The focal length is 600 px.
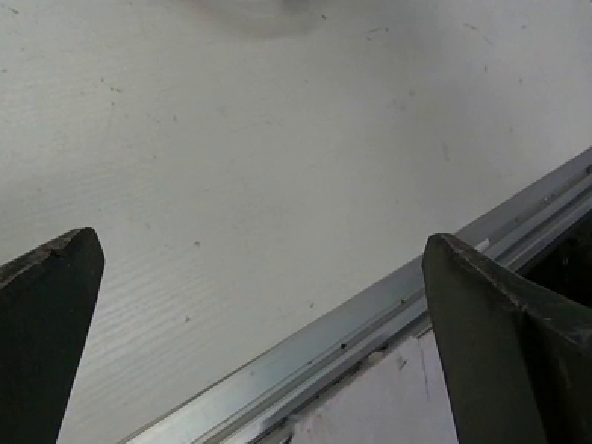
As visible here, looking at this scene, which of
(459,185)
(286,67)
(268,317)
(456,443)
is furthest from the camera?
(459,185)

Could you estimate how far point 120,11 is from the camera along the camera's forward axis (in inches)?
11.40

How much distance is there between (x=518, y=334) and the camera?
9.3cm

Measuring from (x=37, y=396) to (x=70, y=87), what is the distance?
19.2 cm

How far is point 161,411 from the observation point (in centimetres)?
28.8

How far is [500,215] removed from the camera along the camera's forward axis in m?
0.479

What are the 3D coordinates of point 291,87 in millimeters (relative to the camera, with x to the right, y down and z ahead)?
(-3, -81, 353)

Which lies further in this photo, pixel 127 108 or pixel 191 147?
pixel 191 147

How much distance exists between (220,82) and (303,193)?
0.081 metres

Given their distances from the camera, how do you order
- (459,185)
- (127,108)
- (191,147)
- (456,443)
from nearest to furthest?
(127,108), (191,147), (456,443), (459,185)

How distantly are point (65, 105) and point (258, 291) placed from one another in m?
0.138

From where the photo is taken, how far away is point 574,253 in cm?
50.8

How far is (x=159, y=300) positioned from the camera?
292mm

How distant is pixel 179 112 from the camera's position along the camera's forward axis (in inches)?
12.04

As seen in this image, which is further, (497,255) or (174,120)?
(497,255)

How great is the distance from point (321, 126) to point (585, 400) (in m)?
0.304

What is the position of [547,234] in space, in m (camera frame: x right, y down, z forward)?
(0.216, 0.010, 0.516)

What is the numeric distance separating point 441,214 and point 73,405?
0.275 m

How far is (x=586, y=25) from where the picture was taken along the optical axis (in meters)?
0.603

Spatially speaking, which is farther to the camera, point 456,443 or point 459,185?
point 459,185

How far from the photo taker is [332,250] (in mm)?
363

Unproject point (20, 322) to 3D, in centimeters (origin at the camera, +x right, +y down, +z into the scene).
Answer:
(-5.0, 1.8, 10.8)

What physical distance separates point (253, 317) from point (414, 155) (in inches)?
6.75
